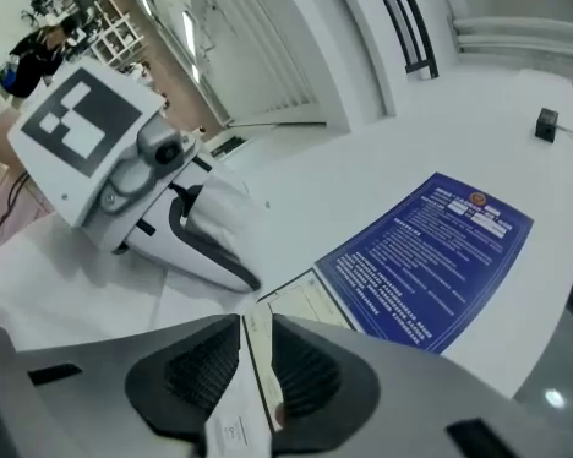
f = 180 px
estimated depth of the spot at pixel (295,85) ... 152.3 centimeters
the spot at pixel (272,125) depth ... 212.4 centimeters
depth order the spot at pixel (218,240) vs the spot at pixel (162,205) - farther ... the spot at pixel (218,240)
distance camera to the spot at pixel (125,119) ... 7.0 centimeters
